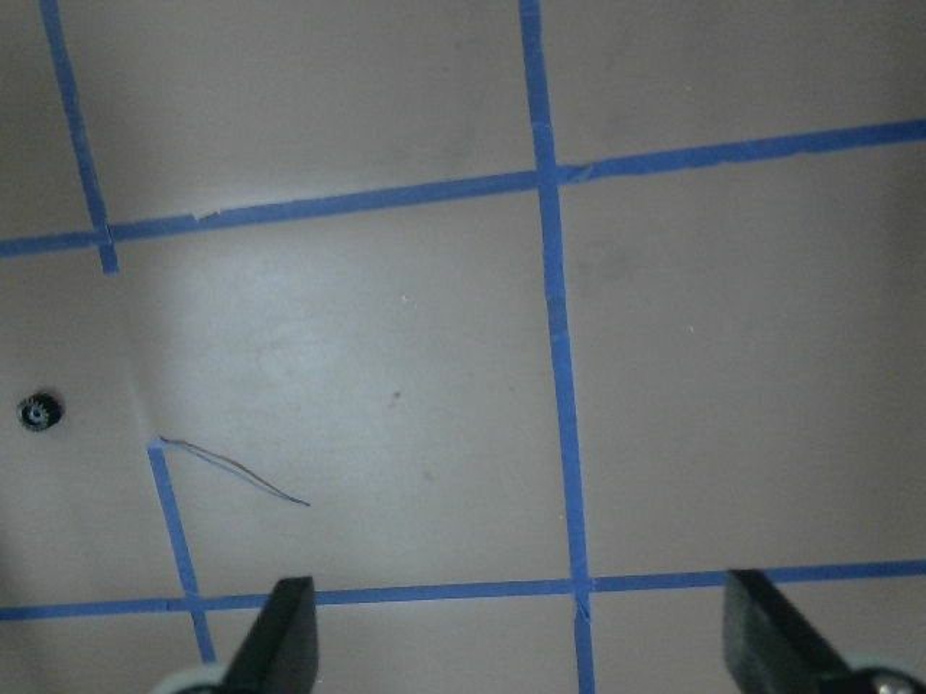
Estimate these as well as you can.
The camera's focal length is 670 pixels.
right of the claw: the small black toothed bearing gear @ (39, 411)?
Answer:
No
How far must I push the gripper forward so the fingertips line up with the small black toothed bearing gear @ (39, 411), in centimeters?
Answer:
24.0 centimeters
